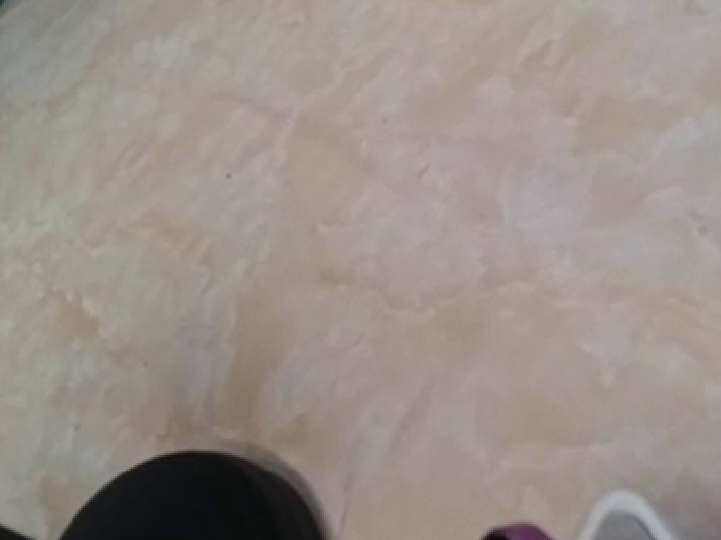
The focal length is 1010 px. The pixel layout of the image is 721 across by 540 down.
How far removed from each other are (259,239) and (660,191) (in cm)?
15.3

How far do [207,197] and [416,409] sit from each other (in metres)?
0.157

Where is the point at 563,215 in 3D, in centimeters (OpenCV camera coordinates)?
(6.0, -1.6, 29.6)

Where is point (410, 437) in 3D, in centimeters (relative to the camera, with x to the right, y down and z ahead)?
(1.4, 4.7, 28.4)

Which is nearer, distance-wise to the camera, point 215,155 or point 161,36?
point 215,155

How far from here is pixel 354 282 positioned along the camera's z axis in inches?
13.02

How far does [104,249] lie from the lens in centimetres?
42.9

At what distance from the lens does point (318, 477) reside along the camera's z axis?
0.966 ft

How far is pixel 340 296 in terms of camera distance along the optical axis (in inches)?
13.02

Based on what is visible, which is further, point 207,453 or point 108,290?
point 108,290

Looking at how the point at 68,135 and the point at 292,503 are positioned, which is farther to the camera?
the point at 68,135

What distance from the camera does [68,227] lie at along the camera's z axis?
0.457 m

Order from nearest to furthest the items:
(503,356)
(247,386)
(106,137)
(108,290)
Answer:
(503,356)
(247,386)
(108,290)
(106,137)

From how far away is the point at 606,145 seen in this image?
0.988ft

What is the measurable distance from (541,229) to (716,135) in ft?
0.192

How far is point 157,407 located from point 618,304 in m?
0.168

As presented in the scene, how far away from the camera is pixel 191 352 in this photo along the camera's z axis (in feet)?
1.176

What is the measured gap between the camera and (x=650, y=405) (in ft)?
0.808

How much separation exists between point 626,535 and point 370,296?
168 mm

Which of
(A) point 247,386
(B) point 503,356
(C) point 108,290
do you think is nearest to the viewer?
(B) point 503,356

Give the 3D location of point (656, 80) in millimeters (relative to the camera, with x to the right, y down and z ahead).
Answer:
(92, -59, 304)

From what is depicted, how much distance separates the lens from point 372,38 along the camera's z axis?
0.403 meters

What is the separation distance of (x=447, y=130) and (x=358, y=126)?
0.043 m
